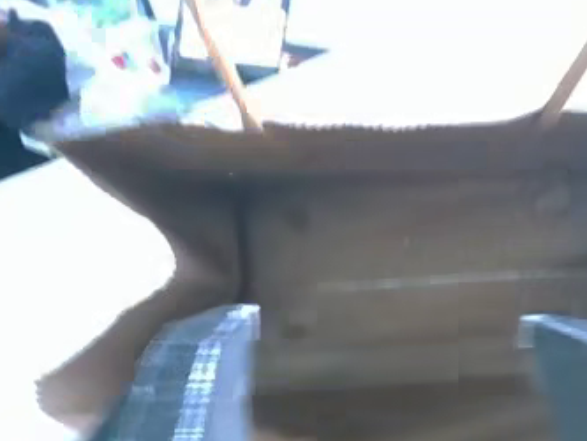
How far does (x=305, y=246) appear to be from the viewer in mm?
190

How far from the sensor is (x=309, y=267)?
0.624ft

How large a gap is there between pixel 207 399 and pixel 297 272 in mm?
123

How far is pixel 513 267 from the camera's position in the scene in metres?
0.17

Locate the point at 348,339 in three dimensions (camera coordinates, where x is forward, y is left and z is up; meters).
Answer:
(0.190, -0.015, -0.033)

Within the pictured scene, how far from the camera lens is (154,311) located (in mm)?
178

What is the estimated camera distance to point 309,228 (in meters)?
0.19

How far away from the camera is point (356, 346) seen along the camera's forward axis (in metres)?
0.19

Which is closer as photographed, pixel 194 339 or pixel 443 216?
pixel 194 339

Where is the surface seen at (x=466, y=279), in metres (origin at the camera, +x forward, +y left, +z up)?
(0.180, -0.045, -0.016)

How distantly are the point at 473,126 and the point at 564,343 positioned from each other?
82 mm

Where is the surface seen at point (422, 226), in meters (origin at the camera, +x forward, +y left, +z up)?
(0.181, -0.034, -0.002)

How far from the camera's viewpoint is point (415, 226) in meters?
0.18

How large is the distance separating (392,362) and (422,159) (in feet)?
0.19

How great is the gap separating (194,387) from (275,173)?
0.352 feet

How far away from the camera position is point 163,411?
0.223 feet

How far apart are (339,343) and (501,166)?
0.07 metres

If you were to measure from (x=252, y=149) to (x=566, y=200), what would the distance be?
78 millimetres

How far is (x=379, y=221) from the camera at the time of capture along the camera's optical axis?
0.600 feet

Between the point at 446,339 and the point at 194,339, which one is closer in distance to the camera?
the point at 194,339
